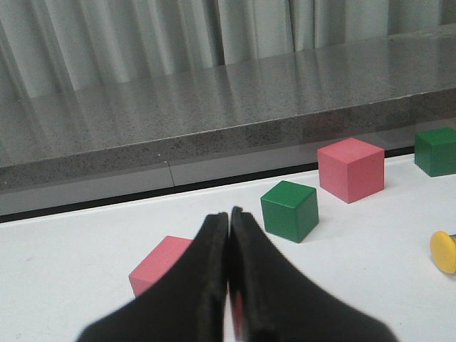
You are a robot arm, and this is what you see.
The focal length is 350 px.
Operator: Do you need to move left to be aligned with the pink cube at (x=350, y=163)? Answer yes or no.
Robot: no
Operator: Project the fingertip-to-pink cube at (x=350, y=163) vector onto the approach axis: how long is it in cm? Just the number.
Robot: 30.7
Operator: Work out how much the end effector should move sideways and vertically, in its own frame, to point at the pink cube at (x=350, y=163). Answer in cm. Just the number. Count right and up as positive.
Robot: (15.7, -8.9)
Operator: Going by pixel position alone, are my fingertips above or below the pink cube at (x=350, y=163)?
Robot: below
